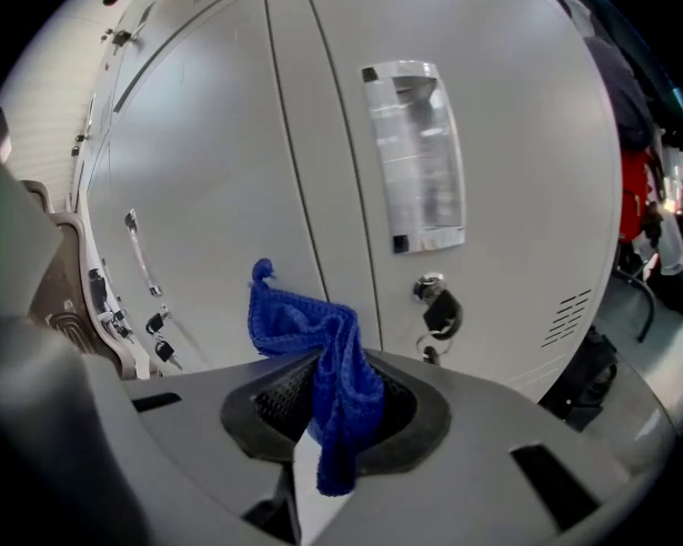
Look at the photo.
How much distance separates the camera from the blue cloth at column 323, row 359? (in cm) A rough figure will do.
9 centimetres.

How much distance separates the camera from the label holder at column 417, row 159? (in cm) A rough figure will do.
7 centimetres.

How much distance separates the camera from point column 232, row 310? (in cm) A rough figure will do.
12 centimetres.

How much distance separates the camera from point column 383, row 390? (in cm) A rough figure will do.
7 centimetres.

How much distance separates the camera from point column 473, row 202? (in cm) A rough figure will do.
8 centimetres.

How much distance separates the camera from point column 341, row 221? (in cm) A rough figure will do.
9 centimetres.

